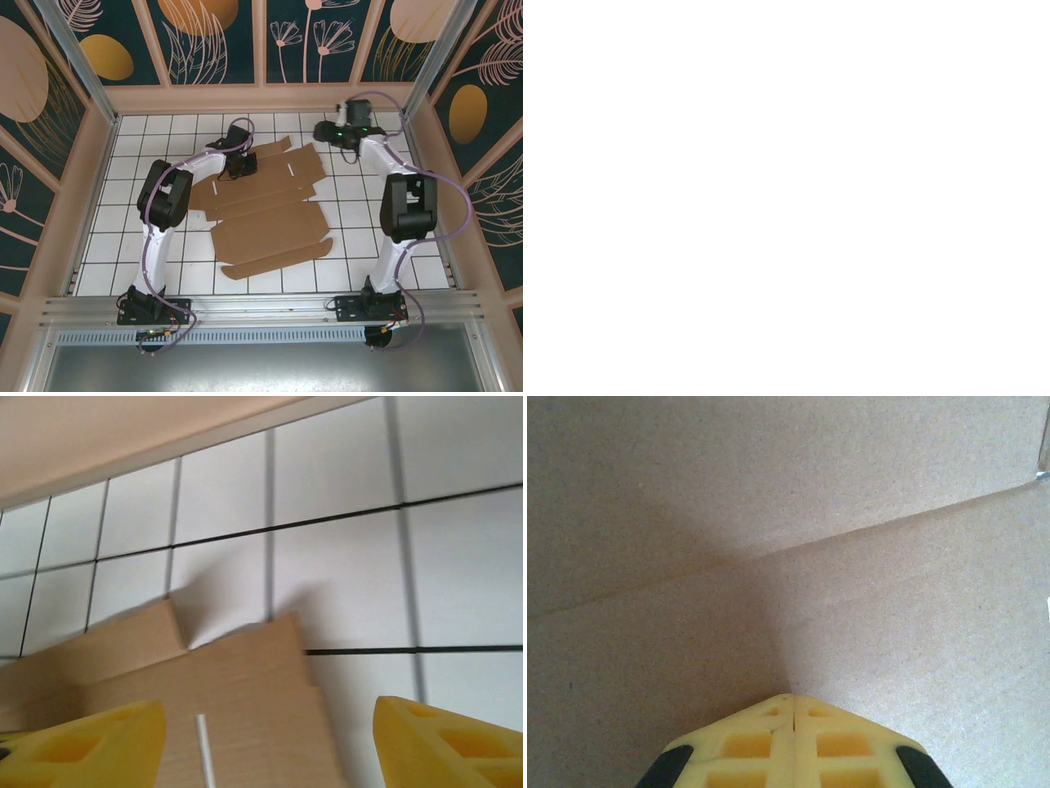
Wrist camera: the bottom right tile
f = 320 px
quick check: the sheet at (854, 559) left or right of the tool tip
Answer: Looks like right.
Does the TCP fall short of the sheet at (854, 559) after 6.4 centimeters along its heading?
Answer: no
